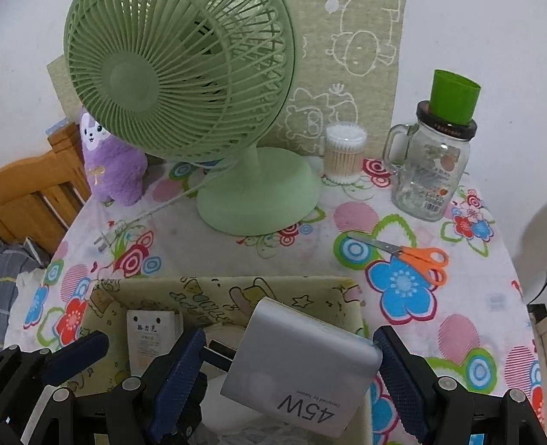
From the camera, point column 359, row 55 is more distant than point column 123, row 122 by 115 millimeters.
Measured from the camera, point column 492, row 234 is 283 millimeters away.
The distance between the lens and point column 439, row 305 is 229 millimeters.
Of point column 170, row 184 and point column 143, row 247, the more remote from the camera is point column 170, row 184.
